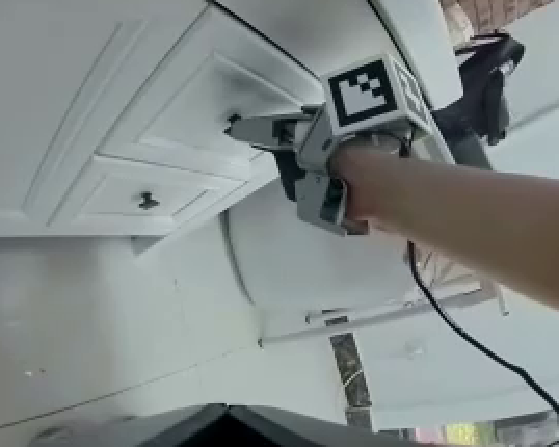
### Depth of pixel 196,273 from the viewer?
It's roughly 91.2 cm from the lens.

### How far does pixel 387,402 lie from the point of view of this shot?
136.7 cm from the camera.

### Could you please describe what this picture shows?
A person's arm reaches in from the right, holding a grey gripper device with a black-and-white marker cube up to a dark knob on white panelled furniture in a pale room.

### Say the depth of the drawer at 210,96.
About 34.0 cm.

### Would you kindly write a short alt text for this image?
A hand holds a gripper with a marker cube against white furniture with dark knobs.

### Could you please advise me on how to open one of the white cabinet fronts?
Grip its small dark knob securely and pull gently and steadily, keeping fingers clear of the edges.

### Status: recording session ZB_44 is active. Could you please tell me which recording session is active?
The active recording session is ZB_44.

